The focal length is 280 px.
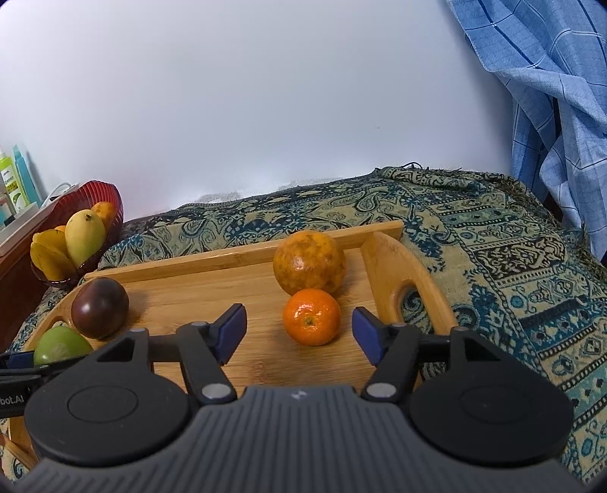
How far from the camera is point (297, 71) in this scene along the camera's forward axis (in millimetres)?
424

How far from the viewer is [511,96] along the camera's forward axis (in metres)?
0.41

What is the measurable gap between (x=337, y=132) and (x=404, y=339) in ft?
1.51

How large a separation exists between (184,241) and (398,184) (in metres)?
0.31

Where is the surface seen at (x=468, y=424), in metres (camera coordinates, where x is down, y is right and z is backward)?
(0.037, 0.034, -0.041)

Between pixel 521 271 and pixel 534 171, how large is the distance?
0.38 meters

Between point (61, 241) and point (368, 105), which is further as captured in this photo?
point (368, 105)

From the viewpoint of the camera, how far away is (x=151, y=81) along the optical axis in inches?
16.76

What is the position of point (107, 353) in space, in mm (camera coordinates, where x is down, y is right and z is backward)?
(34, -58, -66)

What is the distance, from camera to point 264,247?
0.26m

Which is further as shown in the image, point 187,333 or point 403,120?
point 403,120

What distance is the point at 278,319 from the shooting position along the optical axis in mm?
202

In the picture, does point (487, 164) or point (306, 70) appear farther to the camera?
point (487, 164)

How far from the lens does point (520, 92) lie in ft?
1.12

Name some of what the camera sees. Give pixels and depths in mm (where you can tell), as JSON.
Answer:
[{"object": "tray", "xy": [189, 288], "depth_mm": 252}, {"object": "green apple", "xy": [60, 343]}, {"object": "small orange mandarin", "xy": [311, 316], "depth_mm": 162}, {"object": "larger mottled orange fruit", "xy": [310, 262], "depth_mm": 187}]

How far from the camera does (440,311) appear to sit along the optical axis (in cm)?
13.9

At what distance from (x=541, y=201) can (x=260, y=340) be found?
62.7 centimetres

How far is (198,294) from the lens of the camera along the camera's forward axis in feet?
0.80
